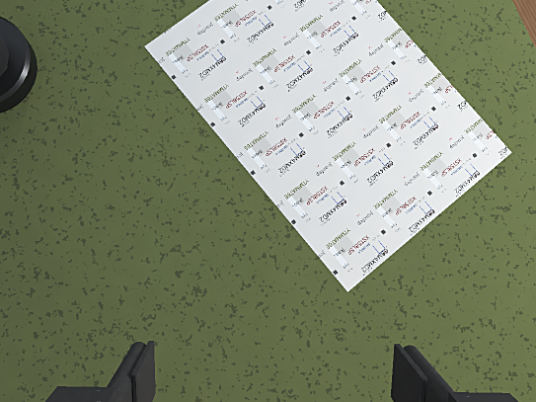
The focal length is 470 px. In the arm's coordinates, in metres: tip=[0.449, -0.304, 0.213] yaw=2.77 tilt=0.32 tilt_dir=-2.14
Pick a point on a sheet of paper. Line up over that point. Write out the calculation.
Sheet of paper: pixel (330, 112)
Where the gripper would land: (238, 330)
Gap right in the image ≈ 0.084 m
Gap up in the image ≈ 0.204 m
Image right, in the arm's axes = (cos(yaw), sin(yaw)) = (cos(2.77), sin(2.77)) = (-0.932, 0.363)
Image up, in the arm's axes = (-sin(yaw), cos(yaw)) = (-0.363, -0.932)
Move = gap right · image right + gap up · image up = 0.084 · (-0.932, 0.363) + 0.204 · (-0.363, -0.932) = (-0.152, -0.160) m
Goal = tip + move = (0.449, -0.304) + (-0.152, -0.160) = (0.297, -0.464) m
Distance to move = √((-0.152)² + (-0.160)²) = 0.221 m
Lined up before the move (within 0.02 m)? 0.221 ≥ 0.02, so no
